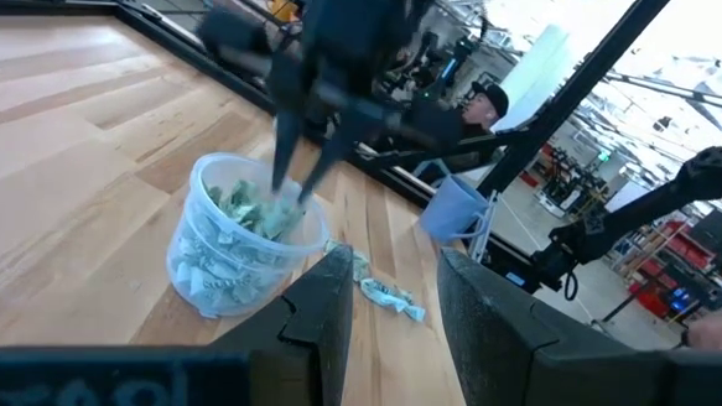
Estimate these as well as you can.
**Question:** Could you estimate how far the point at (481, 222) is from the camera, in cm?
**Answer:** about 75.7 cm

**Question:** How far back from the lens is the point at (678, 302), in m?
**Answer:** about 3.548 m

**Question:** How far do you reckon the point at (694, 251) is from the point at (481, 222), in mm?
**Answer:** about 3975 mm

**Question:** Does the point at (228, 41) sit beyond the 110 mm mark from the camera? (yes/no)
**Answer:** yes

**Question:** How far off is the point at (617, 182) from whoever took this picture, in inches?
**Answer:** about 166.4 in

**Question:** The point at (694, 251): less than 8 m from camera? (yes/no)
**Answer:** yes

